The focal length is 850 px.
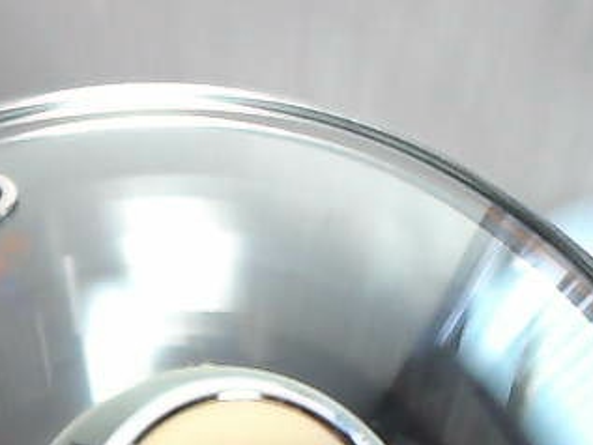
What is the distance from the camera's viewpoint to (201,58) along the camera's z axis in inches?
19.01

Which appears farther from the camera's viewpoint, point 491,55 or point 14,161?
point 491,55

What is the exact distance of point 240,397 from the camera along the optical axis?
0.389 feet

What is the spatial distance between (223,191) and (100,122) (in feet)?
0.132

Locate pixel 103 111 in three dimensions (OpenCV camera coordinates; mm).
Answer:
(-55, -32, 243)

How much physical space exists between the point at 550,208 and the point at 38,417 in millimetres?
341

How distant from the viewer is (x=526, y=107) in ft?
1.665

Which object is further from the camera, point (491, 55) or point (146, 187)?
point (491, 55)

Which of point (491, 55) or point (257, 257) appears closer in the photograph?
point (257, 257)

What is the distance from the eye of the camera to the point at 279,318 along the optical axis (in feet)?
0.758

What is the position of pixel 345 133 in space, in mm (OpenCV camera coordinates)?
(14, -26, 252)

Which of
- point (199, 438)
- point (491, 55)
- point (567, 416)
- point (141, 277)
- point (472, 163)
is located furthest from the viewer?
point (491, 55)

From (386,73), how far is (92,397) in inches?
13.08

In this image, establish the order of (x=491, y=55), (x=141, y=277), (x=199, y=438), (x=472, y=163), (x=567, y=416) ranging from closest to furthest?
(x=199, y=438) < (x=567, y=416) < (x=141, y=277) < (x=472, y=163) < (x=491, y=55)

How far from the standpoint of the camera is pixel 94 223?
9.12 inches

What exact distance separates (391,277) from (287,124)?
0.055 metres

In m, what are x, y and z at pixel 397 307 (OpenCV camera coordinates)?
(0.027, 0.023, 0.232)

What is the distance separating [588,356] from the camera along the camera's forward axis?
0.673 feet

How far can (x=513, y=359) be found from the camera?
213 millimetres

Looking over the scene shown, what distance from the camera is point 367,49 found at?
508mm

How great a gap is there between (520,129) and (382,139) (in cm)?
26.9

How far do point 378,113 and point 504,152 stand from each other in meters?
0.073

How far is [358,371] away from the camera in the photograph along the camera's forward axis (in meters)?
0.225
